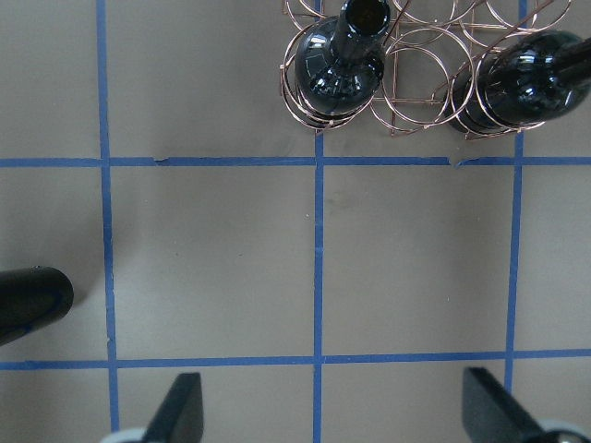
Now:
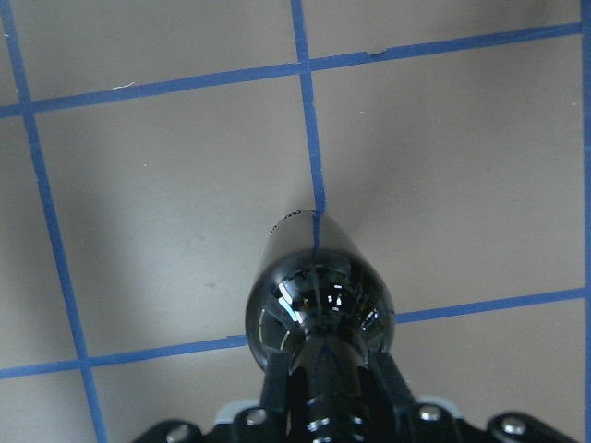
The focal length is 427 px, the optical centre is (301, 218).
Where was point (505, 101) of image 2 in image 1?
[256, 206]
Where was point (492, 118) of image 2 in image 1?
[245, 218]
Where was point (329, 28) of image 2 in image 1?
[126, 137]
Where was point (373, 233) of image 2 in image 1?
[148, 293]
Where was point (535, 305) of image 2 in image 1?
[272, 364]
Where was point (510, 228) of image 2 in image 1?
[255, 302]
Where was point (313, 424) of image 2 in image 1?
moved
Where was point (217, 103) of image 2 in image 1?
[35, 180]
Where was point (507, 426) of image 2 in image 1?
on the gripper
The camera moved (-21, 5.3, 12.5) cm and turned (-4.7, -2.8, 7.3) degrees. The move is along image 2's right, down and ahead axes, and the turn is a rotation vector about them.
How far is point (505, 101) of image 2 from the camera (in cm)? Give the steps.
Same point in image 1: (256, 206)
Lens distortion: small
Corrected for the turn = (256, 206) rotated by (4.7, 2.8, -7.3) degrees = (273, 176)
Parallax in x = 273 - 505 = -232 px
Pixels from centre = 273 - 301 = -28 px
Depth = (focal length * move right - pixels from centre * move ahead) / parallax = (427 * (-21) - (-28) * 12.5) / (-232) = (-8967 - (-350)) / (-232) = -8617 / (-232) = 37.1 cm
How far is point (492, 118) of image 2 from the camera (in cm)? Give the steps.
Same point in image 1: (245, 218)
Lens distortion: small
Corrected for the turn = (245, 218) rotated by (4.7, 2.8, -7.3) degrees = (264, 189)
Parallax in x = 264 - 492 = -228 px
Pixels from centre = 264 - 301 = -37 px
Depth = (focal length * move right - pixels from centre * move ahead) / parallax = (427 * (-21) - (-37) * 12.5) / (-228) = (-8967 - (-462.5)) / (-228) = -8504.5 / (-228) = 37.3 cm
